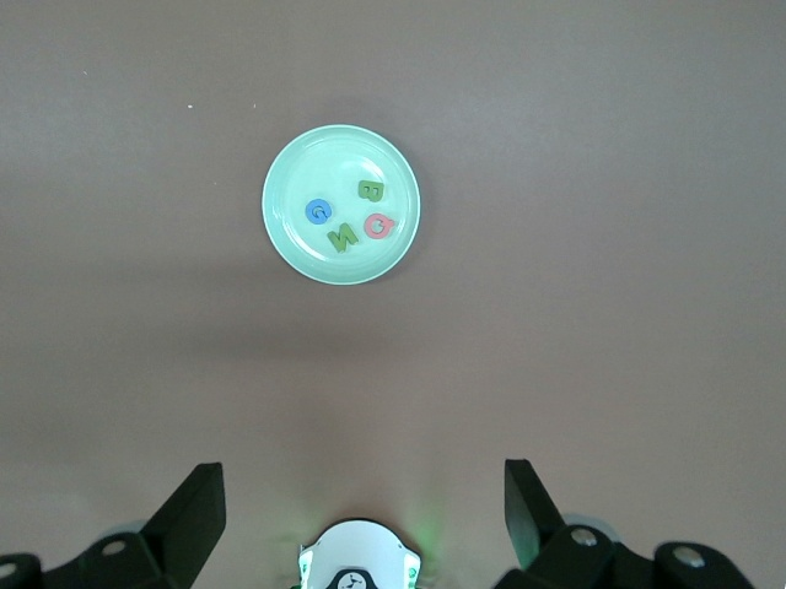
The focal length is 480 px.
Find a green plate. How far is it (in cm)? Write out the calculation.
Position in the image: (339, 193)
Edge pixels: (340, 125), (340, 284)
Span in the image = 284 - 125 = 159 px
Actual span ~ 19.7 cm
Distance from the camera = focal length * actual span / span in the image = 480 * 19.7 / 159 = 59.5 cm
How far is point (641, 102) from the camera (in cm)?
58.0
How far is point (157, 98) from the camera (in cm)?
59.2
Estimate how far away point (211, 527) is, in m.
0.14
